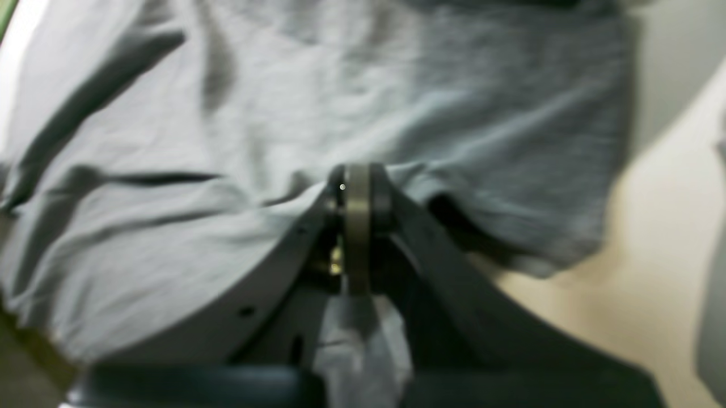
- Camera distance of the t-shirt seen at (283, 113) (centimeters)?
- 23.9cm.
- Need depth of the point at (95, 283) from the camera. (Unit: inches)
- 11.3in.
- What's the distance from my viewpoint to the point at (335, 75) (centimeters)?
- 22.7cm.
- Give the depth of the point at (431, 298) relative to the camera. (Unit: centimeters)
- 6.6cm.
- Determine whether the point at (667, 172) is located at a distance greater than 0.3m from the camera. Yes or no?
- No.
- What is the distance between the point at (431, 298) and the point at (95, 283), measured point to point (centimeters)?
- 35.1cm.
